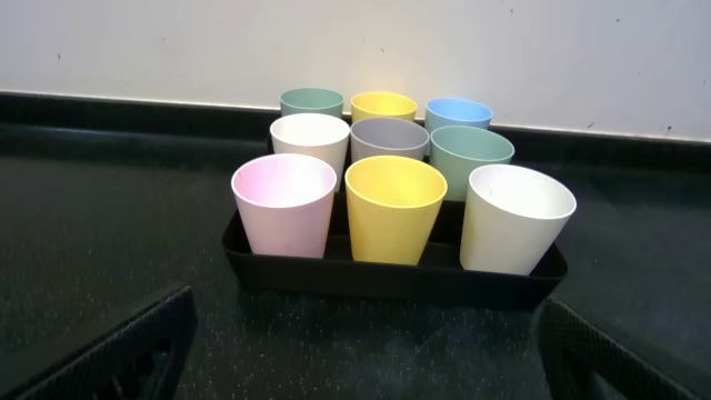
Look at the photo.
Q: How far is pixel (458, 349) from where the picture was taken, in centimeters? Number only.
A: 26.0
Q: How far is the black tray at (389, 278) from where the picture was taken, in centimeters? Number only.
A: 27.3
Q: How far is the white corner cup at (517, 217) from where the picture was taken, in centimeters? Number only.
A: 24.8
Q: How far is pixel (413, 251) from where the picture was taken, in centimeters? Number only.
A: 27.5
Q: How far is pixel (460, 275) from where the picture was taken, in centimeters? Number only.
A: 26.7
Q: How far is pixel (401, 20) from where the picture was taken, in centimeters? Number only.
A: 44.8
